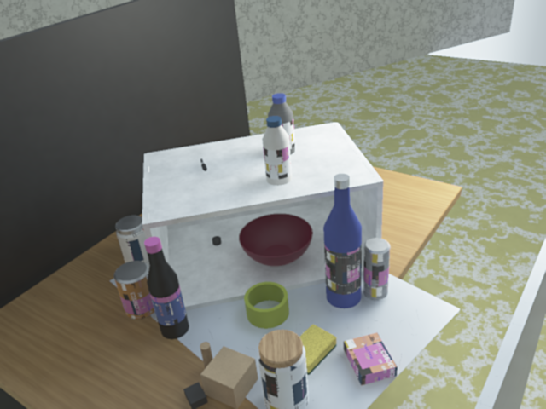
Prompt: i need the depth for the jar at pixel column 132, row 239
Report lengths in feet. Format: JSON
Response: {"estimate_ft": 3.9}

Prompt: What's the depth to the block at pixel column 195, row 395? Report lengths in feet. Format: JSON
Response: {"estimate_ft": 3.1}

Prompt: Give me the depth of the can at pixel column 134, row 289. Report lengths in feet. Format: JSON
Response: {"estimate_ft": 3.5}

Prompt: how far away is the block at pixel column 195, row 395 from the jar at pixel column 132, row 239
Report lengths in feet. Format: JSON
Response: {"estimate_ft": 1.4}

